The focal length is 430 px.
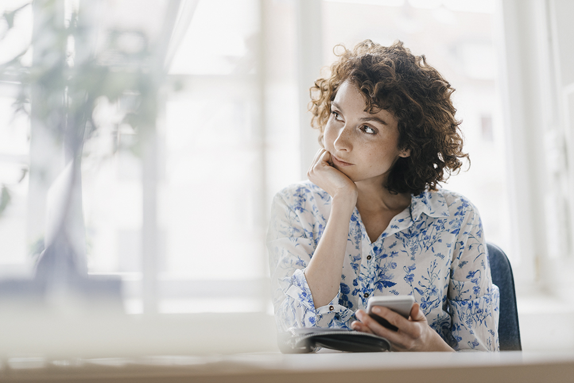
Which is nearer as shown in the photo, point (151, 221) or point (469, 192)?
point (151, 221)

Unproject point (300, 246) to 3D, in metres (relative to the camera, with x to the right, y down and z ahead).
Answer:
(0.03, 0.14, 1.05)

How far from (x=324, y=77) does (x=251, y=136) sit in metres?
1.10

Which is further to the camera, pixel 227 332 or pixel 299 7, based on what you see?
pixel 299 7

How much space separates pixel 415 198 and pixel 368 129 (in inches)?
9.4

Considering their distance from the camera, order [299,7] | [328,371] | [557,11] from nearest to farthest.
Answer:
[328,371] < [299,7] < [557,11]

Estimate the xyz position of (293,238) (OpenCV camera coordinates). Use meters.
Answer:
(0.01, 0.12, 1.06)

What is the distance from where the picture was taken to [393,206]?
3.92ft

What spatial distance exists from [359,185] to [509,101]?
1.04 metres

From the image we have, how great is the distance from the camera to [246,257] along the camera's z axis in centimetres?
34

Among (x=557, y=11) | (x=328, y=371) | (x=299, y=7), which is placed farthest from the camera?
(x=557, y=11)

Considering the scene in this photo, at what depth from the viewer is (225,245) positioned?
13.3 inches

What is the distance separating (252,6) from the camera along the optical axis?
0.34 meters

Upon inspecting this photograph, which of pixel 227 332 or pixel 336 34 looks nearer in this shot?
pixel 227 332

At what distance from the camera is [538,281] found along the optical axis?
177 cm

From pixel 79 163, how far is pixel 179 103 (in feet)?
0.30

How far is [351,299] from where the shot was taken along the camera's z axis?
41.3 inches

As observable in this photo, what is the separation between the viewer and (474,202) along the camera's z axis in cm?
182

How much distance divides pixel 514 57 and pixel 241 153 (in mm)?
1866

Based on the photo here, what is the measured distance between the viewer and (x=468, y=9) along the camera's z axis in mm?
1831

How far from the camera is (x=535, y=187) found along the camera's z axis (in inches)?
70.7

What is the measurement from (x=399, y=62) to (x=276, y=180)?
36.2 inches

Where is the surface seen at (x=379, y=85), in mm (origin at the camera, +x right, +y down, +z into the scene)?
(229, -262, 1061)
